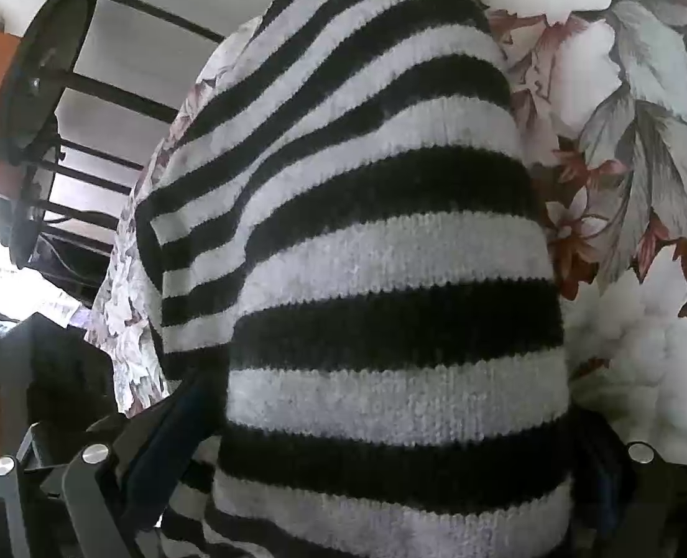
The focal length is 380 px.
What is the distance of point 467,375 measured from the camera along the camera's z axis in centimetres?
6.9

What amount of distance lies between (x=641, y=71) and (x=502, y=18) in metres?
0.068

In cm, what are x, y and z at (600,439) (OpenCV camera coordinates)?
(6.5, 4.2, 7.6)

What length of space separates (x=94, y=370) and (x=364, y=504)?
0.626ft

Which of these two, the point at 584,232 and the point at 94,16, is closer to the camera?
the point at 584,232

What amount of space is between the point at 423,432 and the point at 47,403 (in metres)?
0.165

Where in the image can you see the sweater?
(368, 245)

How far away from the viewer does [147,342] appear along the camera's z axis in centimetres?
30.9

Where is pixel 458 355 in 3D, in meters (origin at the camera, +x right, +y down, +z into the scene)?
(0.022, 0.015, 0.071)

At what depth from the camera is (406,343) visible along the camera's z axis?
0.245ft

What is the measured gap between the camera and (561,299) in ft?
0.353

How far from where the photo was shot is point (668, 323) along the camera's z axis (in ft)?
0.267

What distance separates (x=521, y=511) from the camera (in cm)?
6.1

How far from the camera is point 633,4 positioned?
0.081m

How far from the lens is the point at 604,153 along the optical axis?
0.321ft

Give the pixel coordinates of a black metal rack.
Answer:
(50, 104)

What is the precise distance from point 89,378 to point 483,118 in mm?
224

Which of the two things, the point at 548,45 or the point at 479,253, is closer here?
the point at 479,253

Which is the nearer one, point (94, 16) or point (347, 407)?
point (347, 407)
